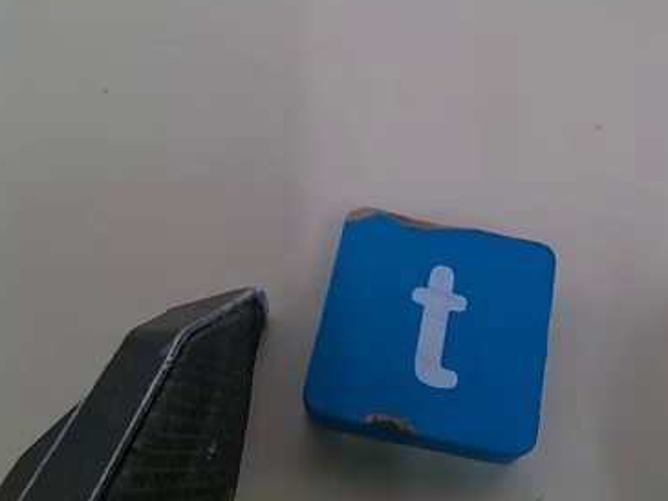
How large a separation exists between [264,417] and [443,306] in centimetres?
2.8

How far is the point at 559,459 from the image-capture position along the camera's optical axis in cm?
9.7

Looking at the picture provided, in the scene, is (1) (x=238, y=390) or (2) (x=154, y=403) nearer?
(2) (x=154, y=403)

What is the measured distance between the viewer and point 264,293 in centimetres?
10.2

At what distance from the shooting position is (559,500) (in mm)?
95

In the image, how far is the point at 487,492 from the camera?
0.095 m

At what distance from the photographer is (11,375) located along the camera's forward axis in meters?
0.098

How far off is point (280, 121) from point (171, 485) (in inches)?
2.54

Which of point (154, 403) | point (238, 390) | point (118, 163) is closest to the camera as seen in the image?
point (154, 403)

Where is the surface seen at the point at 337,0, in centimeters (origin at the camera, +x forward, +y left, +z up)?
(12.8, -0.1, 4.4)

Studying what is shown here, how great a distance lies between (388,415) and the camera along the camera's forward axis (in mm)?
89

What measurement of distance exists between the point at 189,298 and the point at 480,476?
0.048 metres

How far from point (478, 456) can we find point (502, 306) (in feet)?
0.067

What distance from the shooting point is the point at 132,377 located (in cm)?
7.1

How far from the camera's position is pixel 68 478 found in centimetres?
6.2

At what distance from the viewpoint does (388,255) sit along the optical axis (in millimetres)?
100

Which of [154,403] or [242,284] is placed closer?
[154,403]

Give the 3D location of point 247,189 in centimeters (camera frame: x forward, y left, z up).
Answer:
(11.3, 1.3, 0.9)

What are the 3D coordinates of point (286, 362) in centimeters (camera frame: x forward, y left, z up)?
(10.2, 0.6, -1.6)

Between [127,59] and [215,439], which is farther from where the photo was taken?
[127,59]

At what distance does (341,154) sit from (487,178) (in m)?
0.023

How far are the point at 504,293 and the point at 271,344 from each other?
0.033 metres

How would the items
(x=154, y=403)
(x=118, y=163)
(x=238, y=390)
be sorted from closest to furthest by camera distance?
(x=154, y=403), (x=238, y=390), (x=118, y=163)
